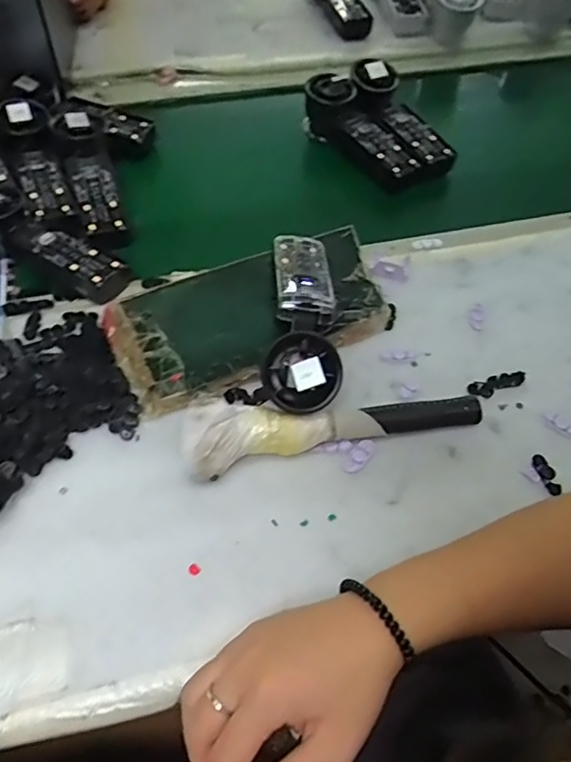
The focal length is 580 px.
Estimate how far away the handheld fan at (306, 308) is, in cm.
44.7
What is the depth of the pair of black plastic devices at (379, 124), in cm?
63.7
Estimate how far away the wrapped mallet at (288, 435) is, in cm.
43.5
